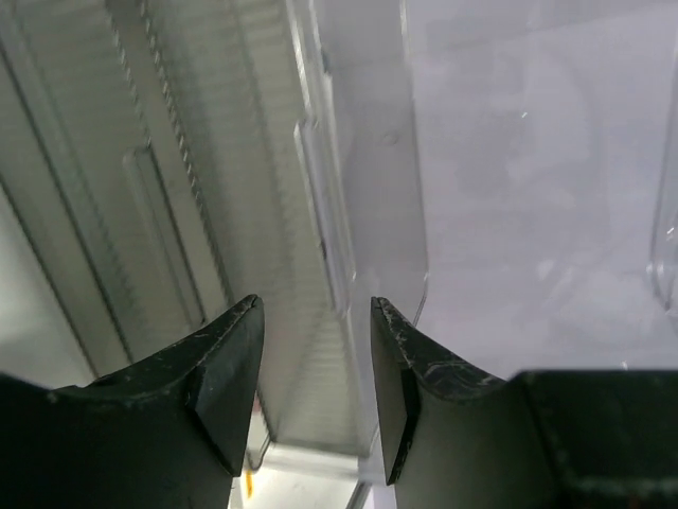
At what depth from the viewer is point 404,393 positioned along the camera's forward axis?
3.20 inches

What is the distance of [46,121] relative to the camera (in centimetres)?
15.0

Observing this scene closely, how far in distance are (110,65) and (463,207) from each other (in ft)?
0.753

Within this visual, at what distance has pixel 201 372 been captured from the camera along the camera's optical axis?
8.2 centimetres

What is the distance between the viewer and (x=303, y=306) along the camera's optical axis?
6.16 inches

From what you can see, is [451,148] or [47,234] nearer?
[47,234]

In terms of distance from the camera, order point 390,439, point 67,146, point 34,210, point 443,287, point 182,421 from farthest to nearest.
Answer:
point 443,287, point 34,210, point 67,146, point 390,439, point 182,421

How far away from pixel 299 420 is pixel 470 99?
21.3 cm

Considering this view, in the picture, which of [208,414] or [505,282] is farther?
[505,282]

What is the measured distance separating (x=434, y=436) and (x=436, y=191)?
9.86 inches

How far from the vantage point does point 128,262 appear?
0.561 feet

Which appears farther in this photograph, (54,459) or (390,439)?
(390,439)

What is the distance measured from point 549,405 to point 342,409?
151 millimetres

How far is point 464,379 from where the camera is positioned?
0.246 ft

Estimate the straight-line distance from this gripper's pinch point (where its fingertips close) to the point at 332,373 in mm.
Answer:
35

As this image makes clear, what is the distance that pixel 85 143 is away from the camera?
14.9 cm

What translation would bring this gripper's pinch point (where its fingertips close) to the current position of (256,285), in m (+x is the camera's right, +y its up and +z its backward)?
(-0.023, 0.006, -0.008)

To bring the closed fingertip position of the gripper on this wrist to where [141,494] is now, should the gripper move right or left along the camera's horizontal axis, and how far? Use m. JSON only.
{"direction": "left", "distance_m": 0.024}

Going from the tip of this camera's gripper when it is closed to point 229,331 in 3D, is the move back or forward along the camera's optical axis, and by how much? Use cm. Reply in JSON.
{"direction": "back", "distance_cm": 4.4}

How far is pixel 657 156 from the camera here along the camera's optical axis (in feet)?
0.803

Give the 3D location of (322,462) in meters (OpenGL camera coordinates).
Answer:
(-0.004, -0.095, -0.192)

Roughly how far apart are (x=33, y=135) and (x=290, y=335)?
12.4 centimetres

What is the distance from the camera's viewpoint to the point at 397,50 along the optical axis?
25.3 centimetres

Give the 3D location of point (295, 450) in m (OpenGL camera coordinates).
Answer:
(-0.017, -0.089, -0.194)

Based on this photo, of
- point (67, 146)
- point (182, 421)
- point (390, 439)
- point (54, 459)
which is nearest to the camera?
point (54, 459)

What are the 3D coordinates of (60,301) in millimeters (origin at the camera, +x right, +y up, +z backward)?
(-134, -21, -205)

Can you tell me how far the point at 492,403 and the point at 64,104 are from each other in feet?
0.540
